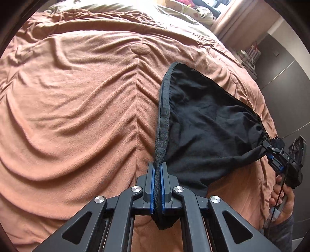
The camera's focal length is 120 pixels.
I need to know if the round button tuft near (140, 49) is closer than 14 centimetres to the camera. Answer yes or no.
no
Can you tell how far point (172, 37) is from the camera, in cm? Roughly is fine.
I'd estimate 33 centimetres.
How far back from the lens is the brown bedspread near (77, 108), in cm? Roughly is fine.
Estimated at 16 centimetres.
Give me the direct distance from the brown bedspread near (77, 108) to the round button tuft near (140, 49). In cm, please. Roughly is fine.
Roughly 23 centimetres.
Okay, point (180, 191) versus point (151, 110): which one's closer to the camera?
Point (180, 191), I think.
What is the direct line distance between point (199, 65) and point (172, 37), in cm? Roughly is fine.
Around 16 centimetres, point to point.
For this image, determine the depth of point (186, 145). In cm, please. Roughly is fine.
About 19 centimetres from the camera.
